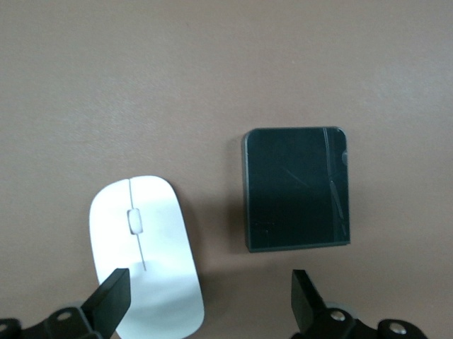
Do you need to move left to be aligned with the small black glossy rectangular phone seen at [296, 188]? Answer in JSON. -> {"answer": false}
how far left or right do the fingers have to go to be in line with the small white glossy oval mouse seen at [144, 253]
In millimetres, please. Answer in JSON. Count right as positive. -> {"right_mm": -42}
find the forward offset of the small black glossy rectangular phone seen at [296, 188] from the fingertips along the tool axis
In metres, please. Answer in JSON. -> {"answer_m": 0.027}
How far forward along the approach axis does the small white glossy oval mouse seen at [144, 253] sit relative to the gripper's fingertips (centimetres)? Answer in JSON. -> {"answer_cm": 0.6}
